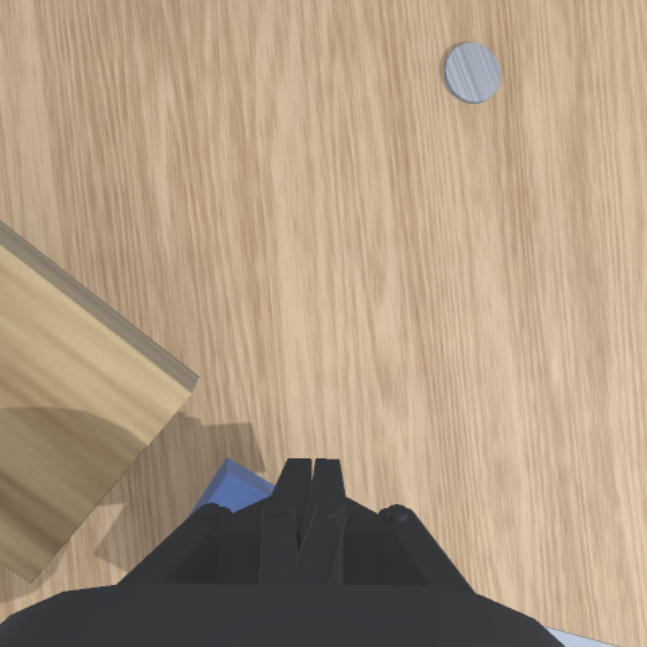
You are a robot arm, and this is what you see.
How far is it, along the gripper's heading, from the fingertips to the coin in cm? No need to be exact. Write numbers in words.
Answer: six centimetres
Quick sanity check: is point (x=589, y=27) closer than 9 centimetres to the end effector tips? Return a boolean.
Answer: false
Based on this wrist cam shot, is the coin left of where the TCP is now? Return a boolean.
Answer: false
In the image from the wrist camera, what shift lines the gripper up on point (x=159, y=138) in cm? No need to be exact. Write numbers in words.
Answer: five centimetres to the left, nine centimetres up
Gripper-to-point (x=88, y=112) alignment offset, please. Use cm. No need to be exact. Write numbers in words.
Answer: six centimetres to the left, nine centimetres up
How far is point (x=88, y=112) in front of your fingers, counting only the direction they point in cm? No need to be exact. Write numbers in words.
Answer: four centimetres
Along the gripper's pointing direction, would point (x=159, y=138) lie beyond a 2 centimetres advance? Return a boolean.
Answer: true
